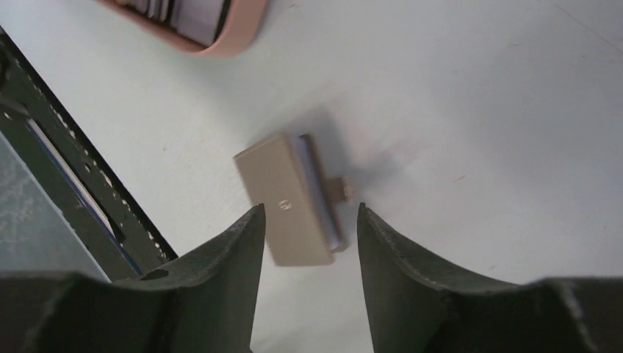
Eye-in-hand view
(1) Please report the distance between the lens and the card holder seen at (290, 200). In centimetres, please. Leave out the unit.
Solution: 24.1
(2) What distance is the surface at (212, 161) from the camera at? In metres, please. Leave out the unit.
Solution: 0.309
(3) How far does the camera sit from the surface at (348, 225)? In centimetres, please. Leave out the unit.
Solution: 26.5
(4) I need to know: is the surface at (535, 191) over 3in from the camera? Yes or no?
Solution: yes
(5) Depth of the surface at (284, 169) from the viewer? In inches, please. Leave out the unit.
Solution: 9.4
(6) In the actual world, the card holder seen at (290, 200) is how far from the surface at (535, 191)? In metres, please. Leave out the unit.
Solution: 0.166
